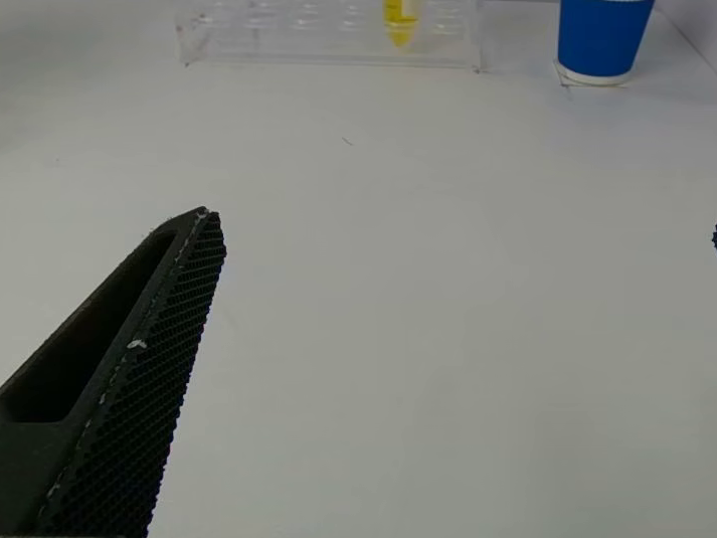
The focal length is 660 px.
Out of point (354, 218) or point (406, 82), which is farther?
point (406, 82)

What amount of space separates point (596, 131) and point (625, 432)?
0.249 meters

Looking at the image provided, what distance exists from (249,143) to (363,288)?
0.517 ft

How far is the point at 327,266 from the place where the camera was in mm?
331

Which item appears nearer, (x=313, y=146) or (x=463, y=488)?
(x=463, y=488)

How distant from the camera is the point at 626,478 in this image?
23.5cm

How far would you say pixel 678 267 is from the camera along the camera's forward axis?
0.324 meters

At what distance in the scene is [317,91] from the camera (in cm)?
48.5

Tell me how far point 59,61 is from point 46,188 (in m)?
0.190

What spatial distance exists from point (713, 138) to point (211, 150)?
0.336 meters

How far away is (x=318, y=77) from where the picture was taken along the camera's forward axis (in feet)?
1.641

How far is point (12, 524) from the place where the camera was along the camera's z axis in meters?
0.069

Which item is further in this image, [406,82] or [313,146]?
[406,82]

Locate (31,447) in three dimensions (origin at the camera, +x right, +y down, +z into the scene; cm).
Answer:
(-3.6, 2.0, 7.8)

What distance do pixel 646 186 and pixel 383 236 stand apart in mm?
167

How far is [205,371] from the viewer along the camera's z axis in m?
0.282

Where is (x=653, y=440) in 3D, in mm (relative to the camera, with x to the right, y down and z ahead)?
(115, 67, 246)

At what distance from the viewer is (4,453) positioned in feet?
0.254

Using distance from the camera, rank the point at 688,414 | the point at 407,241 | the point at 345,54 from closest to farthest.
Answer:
the point at 688,414
the point at 407,241
the point at 345,54

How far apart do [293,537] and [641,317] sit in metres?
0.184

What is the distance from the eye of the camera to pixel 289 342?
11.55 inches

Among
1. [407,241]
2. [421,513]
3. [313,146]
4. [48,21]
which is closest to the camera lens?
[421,513]

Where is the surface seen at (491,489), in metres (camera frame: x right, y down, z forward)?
(0.048, 0.079, 0.235)
